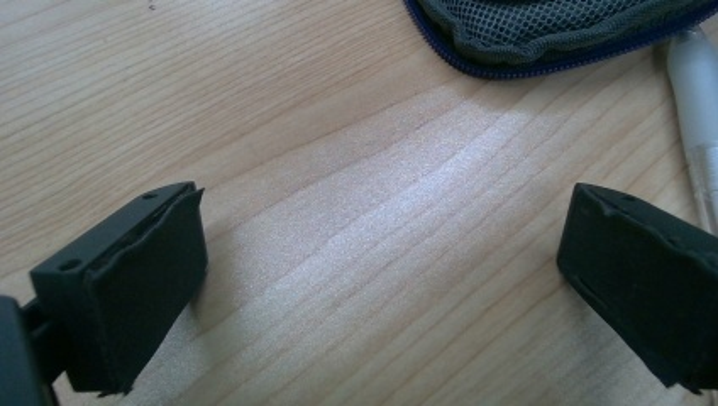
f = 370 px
From the viewpoint of this photo, the spot at 112,176 is 10.7 centimeters away.
The spot at 14,210 sits 10.3 centimeters from the camera.
The distance separating the spot at 66,49 and the spot at 281,195 is roughly 9.5 centimeters.
The vector from the spot at 171,139 to the spot at 112,176 has a length of 2.0 centimeters.
The straight-line distance between the spot at 300,244 and the spot at 358,151 is 3.3 centimeters.
The spot at 281,195 has a depth from the camera of 10.5 centimeters.
Given the spot at 66,49 and the spot at 300,244, the farther one from the lens is the spot at 66,49.
The spot at 358,151 is at a depth of 11.1 centimeters.
